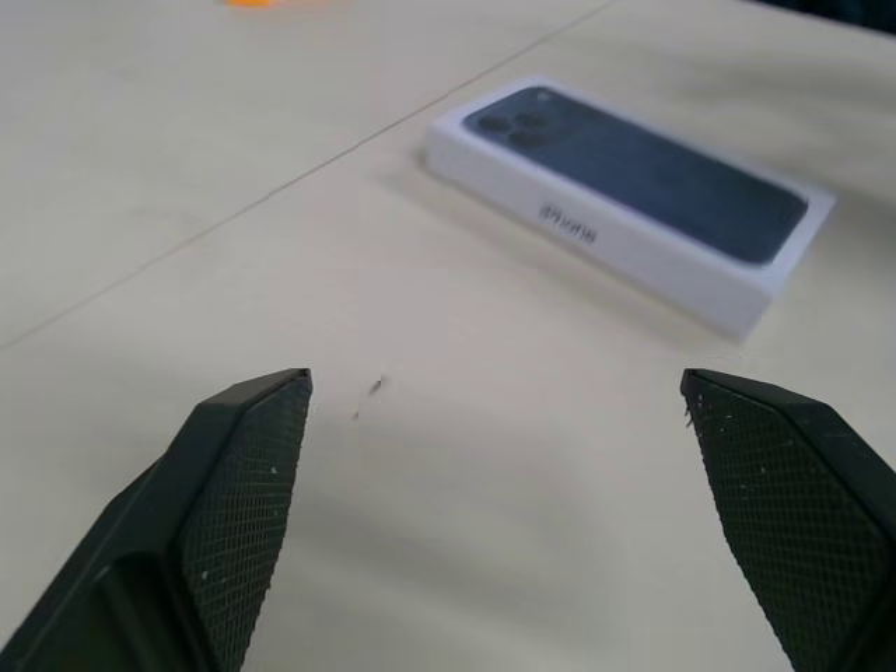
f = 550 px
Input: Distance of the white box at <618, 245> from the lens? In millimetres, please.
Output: approximately 245 mm
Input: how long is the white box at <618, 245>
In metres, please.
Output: approximately 0.177 m
